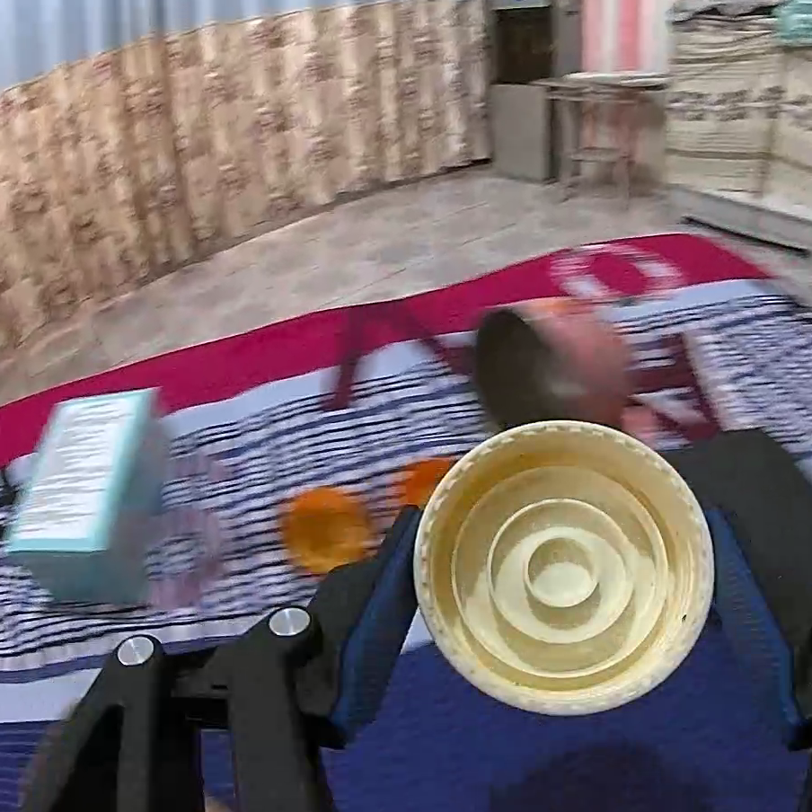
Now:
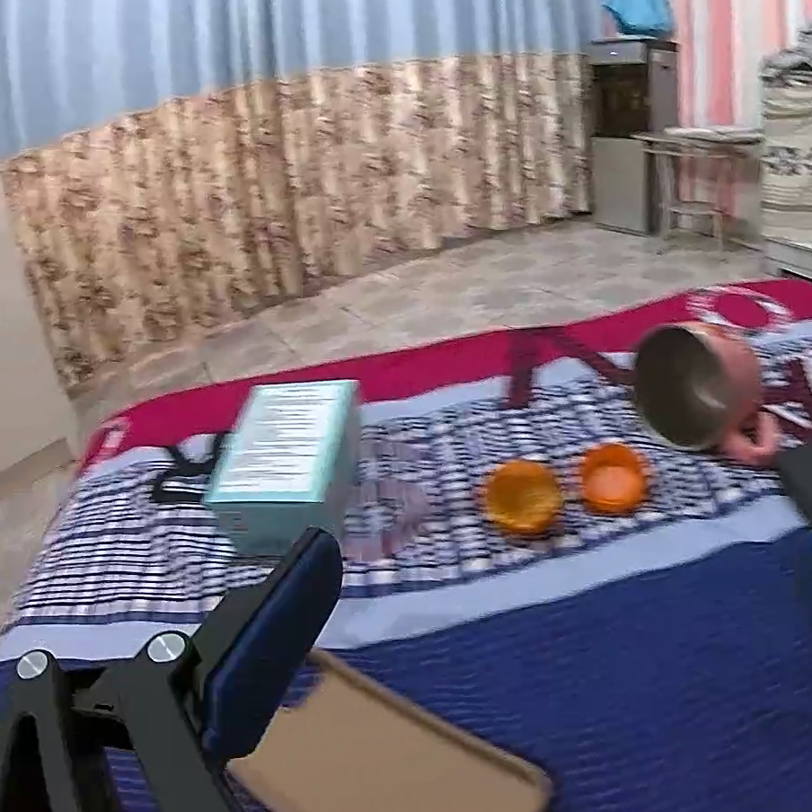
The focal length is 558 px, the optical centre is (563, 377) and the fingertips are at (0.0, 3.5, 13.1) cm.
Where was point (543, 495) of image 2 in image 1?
[347, 528]
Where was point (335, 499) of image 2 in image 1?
[124, 542]
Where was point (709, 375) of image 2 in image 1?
[552, 368]
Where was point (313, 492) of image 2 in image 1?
[94, 539]
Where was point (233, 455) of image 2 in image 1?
[31, 491]
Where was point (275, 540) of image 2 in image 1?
[76, 587]
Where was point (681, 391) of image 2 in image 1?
[527, 385]
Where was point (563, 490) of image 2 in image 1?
[375, 518]
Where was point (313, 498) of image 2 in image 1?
[93, 547]
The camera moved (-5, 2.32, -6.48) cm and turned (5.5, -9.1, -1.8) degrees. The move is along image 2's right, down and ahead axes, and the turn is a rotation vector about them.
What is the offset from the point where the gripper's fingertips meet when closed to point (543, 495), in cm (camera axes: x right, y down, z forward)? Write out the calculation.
Match in image 1: (347, 528)
Lens distortion: too large to triangulate
Estimated depth ≈ 29.1 cm
Right of the camera = (x - centre x) × depth / focal length = (543 - 563) × 29.1 / 558 = -1.0 cm
Down from the camera = (y - centre y) × depth / focal length = (495 - 377) × 29.1 / 558 = 6.2 cm
Offset = (right, down, depth) - fingertips = (-1.0, 6.2, 29.1) - (0.0, 3.5, 13.1) = (-1.0, 2.7, 16.0) cm
Between the fingers? no
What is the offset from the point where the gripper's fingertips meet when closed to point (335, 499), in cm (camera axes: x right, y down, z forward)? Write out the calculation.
Match in image 1: (124, 542)
Lens distortion: too large to triangulate
Estimated depth ≈ 27.2 cm
Right of the camera ≈ -12.1 cm
Down from the camera ≈ 6.5 cm
Offset = (right, down, depth) - fingertips = (-12.1, 6.5, 27.2) - (0.0, 3.5, 13.1) = (-12.1, 3.0, 14.1) cm
Between the fingers? no
